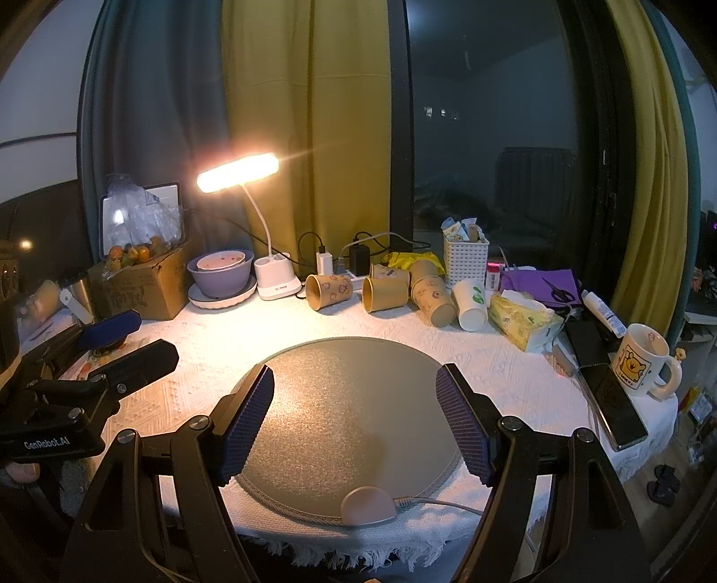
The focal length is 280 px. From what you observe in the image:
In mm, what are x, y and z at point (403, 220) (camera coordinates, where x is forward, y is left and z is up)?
(687, -126, 188)

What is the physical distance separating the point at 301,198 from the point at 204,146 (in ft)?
0.94

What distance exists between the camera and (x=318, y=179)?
583mm

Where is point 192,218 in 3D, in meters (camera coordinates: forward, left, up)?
(0.628, 0.431, 0.202)

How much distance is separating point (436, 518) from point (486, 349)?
293 millimetres

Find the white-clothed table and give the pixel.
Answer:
[471, 354]

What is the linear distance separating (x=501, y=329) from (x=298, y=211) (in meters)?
0.51

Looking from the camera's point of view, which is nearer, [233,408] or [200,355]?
[233,408]

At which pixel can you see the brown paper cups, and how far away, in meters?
[330,290], 0.547 meters

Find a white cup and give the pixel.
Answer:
(469,305)

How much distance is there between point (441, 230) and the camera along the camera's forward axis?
76.1 cm

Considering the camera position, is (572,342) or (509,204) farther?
(509,204)

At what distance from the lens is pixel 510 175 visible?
74.6cm

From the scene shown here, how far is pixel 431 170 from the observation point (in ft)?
2.21

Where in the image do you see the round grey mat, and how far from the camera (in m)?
(350, 404), 0.331 m

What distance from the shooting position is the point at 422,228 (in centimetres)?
74.3

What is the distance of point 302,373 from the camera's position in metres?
0.39

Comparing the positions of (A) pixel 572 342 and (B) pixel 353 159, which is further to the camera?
(B) pixel 353 159

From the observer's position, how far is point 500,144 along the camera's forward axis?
27.12 inches

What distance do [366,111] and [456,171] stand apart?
0.33m

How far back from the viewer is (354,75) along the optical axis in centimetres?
44.6
